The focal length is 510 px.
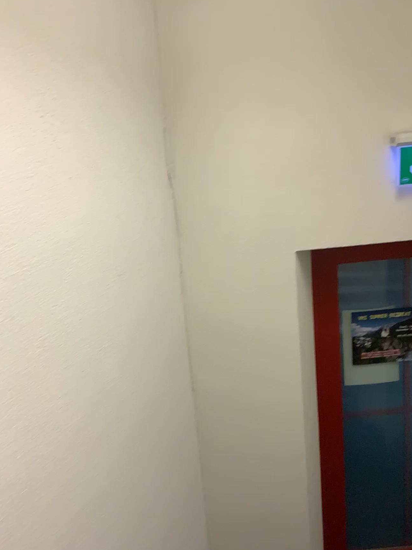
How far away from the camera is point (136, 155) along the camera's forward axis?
1.93m

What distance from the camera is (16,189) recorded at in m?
1.31

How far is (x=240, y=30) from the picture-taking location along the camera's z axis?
6.72ft

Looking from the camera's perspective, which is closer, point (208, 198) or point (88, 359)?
point (88, 359)

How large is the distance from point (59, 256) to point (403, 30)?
1649mm

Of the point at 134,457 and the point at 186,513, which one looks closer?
the point at 134,457

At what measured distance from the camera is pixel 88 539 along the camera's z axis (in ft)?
5.22

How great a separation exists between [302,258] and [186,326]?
2.14 ft

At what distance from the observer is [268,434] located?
7.86 feet

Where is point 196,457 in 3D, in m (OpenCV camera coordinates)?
(-0.04, 0.87, 2.41)

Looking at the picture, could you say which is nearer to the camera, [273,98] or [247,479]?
[273,98]

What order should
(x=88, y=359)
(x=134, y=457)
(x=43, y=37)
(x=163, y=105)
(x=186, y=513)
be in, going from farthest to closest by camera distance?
(x=186, y=513) → (x=163, y=105) → (x=134, y=457) → (x=88, y=359) → (x=43, y=37)

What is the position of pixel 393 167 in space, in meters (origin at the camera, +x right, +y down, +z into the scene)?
(0.79, -0.45, 2.15)

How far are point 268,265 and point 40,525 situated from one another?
1.34 meters

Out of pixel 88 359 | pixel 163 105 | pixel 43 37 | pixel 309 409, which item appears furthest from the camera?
pixel 309 409

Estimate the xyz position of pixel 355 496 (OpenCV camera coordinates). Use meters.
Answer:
(0.89, 1.33, 3.04)

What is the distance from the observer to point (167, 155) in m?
2.13

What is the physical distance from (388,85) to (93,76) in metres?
1.22

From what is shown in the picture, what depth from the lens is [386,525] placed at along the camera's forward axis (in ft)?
9.92

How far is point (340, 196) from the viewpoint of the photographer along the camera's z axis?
2.20m

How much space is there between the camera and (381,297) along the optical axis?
2633mm

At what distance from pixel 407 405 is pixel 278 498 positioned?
0.92 metres

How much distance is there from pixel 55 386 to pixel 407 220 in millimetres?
1621
